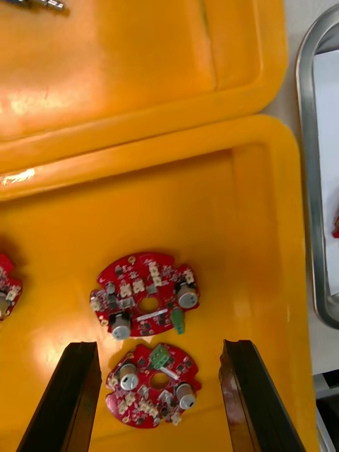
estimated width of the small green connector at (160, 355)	0.8 inches
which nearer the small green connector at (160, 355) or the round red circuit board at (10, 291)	the round red circuit board
